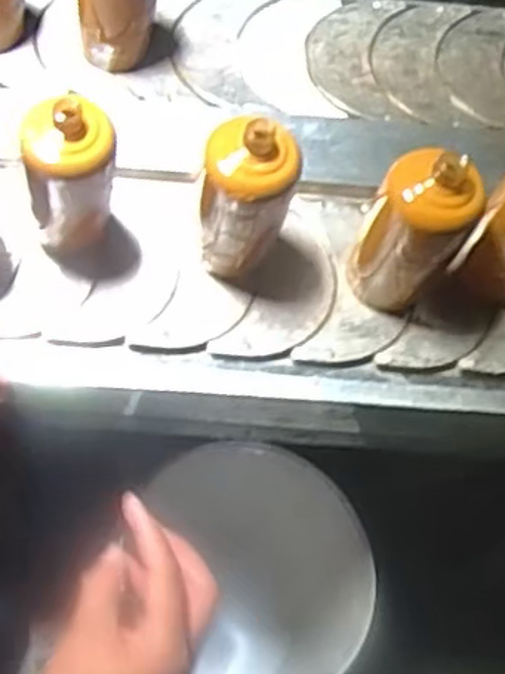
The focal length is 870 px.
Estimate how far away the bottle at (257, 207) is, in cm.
76.3
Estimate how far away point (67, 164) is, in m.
0.726
